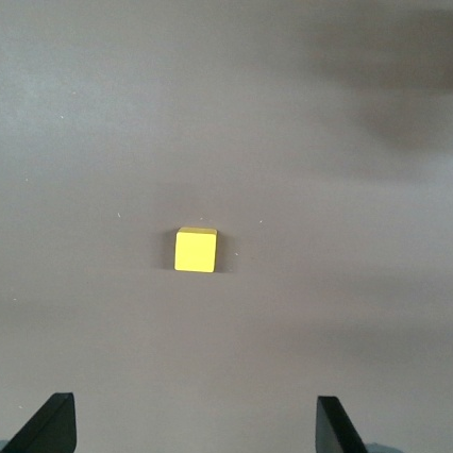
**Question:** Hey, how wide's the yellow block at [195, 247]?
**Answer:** around 4.9cm

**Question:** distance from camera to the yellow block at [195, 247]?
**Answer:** around 51.8cm

